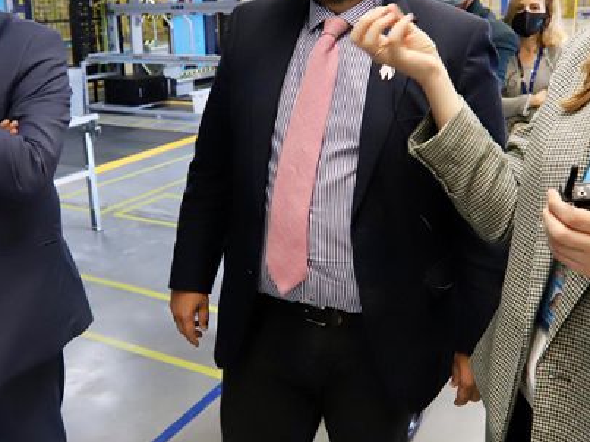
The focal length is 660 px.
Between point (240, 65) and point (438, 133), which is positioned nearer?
point (438, 133)

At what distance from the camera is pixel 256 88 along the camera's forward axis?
5.31 feet

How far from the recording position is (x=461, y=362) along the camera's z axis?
1759mm

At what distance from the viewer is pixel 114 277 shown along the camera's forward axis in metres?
4.79

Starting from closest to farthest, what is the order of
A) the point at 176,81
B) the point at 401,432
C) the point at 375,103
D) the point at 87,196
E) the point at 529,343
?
the point at 529,343
the point at 375,103
the point at 401,432
the point at 87,196
the point at 176,81

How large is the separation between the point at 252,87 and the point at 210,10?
182 inches

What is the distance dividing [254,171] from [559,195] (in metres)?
0.86

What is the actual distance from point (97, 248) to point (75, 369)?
193 centimetres

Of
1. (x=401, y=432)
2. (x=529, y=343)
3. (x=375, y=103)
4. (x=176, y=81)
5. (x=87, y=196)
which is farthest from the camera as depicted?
(x=176, y=81)

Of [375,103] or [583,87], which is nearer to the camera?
[583,87]

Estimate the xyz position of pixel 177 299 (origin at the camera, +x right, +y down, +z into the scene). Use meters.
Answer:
(-0.34, 0.22, 1.88)

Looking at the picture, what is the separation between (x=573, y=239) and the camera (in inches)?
34.4

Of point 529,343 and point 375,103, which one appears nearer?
point 529,343

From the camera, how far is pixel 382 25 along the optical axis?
1.24 metres

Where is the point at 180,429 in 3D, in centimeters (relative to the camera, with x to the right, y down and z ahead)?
(-53, 94, 309)

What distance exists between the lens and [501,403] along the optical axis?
125 cm

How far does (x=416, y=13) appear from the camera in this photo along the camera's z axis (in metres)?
1.58

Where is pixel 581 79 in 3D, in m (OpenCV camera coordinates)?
(0.54, -0.27, 1.25)

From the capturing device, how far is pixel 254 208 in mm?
1632

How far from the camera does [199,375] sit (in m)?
3.54

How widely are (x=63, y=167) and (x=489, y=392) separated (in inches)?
279

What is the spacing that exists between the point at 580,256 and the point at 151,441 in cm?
252

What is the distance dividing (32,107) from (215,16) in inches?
479
